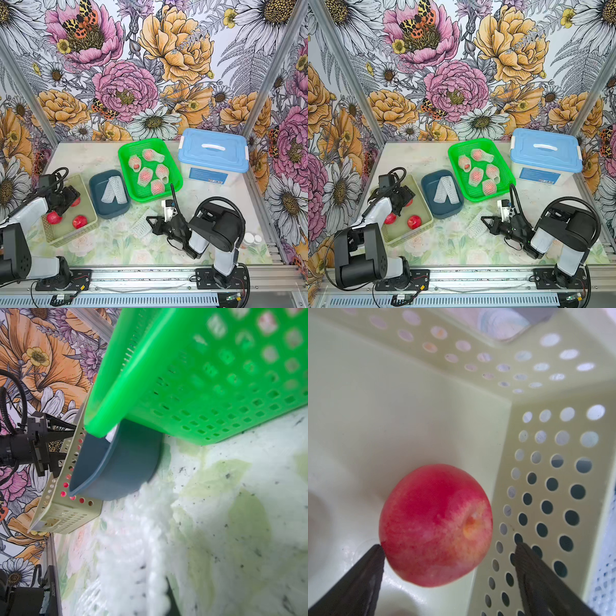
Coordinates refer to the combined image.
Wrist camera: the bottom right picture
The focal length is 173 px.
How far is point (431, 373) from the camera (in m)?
0.125
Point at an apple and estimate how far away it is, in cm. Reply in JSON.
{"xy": [436, 525], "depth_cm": 8.1}
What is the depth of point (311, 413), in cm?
10.1
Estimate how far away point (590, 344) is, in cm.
7.6
